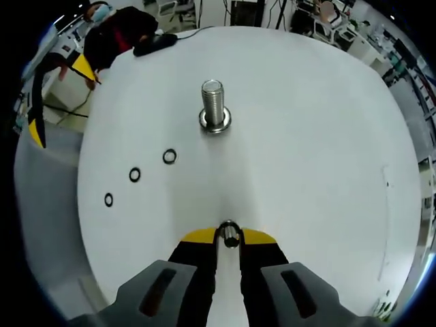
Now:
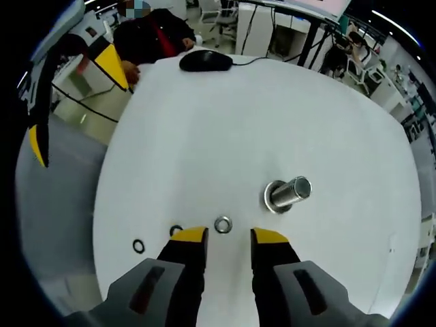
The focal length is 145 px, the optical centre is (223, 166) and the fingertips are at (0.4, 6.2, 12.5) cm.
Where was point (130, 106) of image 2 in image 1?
[97, 103]
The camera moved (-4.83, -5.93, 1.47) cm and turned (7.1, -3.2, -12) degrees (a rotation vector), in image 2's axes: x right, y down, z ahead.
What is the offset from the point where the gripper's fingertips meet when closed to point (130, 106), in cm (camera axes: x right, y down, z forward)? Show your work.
Same point in image 1: (97, 103)
Lens distortion: too large to triangulate
Estimated depth ≈ 21.3 cm
Right of the camera ≈ -17.3 cm
Down from the camera ≈ -11.3 cm
Offset = (right, down, depth) − fingertips = (-17.3, -11.3, 21.3) − (0.4, 6.2, 12.5) = (-17.7, -17.5, 8.8) cm
Would the fingertips close on that exact spot? no
